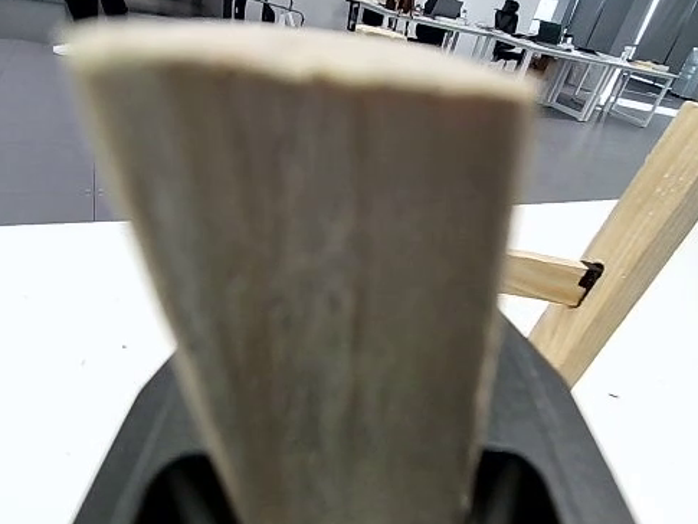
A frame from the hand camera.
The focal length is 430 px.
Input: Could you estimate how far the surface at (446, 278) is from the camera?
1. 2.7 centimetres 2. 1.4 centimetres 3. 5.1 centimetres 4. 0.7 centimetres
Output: 3. 5.1 centimetres
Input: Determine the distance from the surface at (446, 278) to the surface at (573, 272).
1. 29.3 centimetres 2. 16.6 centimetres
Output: 2. 16.6 centimetres
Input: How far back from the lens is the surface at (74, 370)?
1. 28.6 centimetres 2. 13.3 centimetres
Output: 1. 28.6 centimetres
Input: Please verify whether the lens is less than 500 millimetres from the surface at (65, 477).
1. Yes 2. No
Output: 1. Yes
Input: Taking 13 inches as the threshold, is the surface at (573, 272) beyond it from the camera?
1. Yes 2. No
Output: 2. No
